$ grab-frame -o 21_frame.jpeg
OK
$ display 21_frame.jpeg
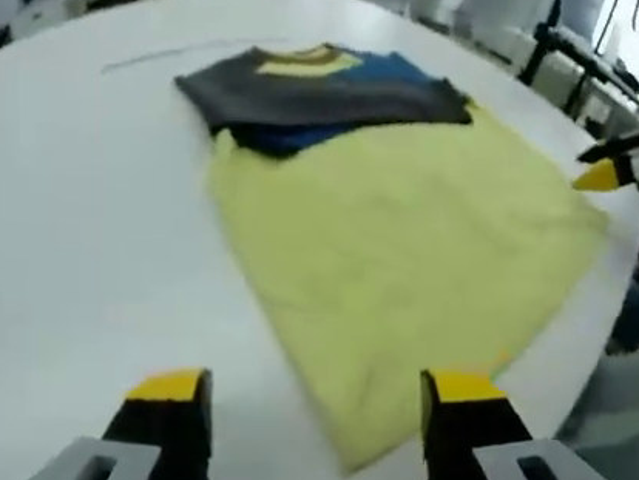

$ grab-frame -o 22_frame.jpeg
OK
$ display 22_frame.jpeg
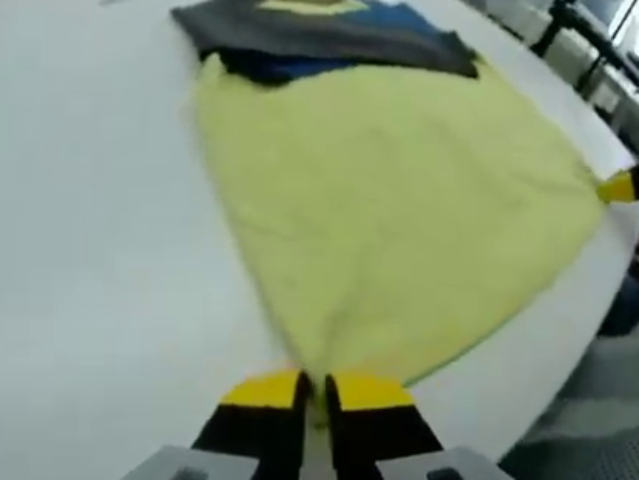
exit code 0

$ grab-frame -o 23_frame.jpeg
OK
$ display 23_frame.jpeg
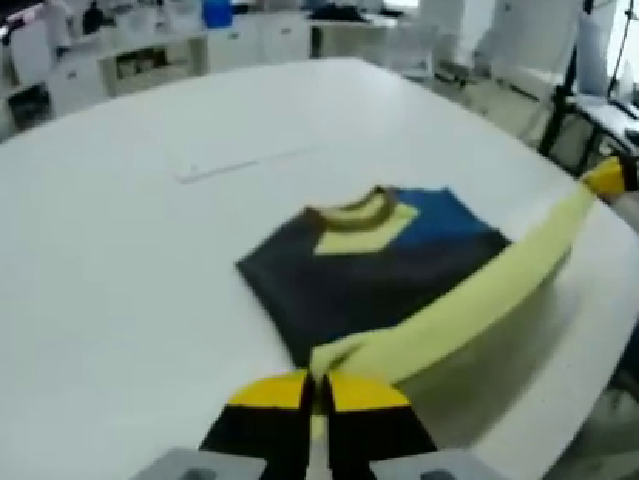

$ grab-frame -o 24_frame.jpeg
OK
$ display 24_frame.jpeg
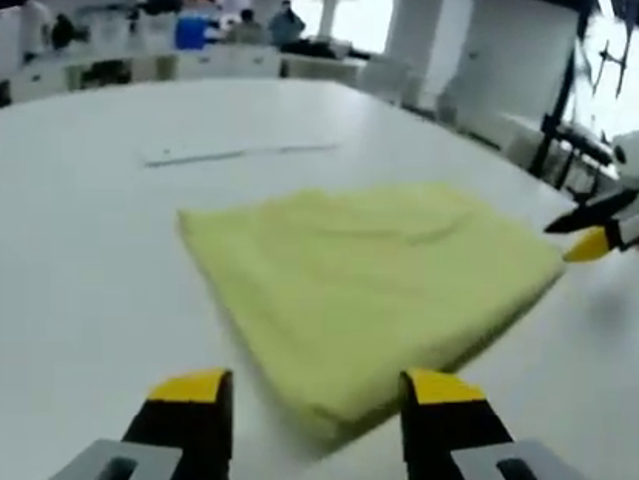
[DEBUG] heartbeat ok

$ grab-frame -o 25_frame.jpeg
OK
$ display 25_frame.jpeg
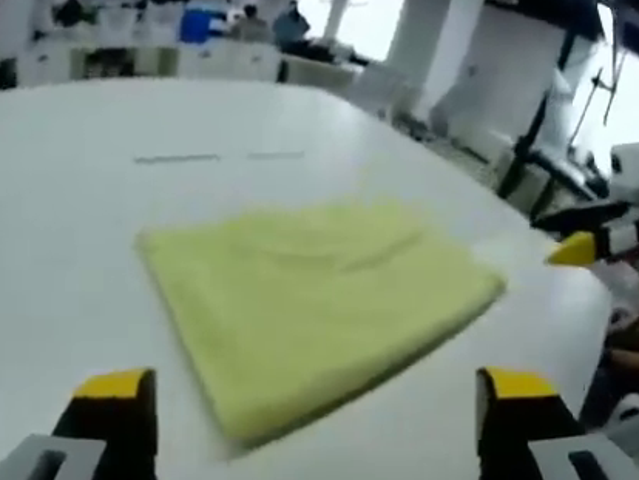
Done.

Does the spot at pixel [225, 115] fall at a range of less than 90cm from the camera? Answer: yes
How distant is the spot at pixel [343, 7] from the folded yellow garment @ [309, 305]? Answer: 623.2cm
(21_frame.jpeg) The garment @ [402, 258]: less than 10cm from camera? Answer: no
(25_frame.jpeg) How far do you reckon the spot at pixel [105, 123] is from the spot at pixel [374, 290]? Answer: 54.2cm
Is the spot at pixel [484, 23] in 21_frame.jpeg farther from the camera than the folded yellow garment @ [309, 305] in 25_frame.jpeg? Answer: yes
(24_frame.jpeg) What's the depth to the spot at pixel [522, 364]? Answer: 19.3cm
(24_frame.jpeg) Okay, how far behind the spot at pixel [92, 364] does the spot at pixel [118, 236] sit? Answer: 9.1cm
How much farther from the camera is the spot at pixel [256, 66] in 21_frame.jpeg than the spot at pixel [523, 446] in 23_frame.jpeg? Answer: 13.4cm
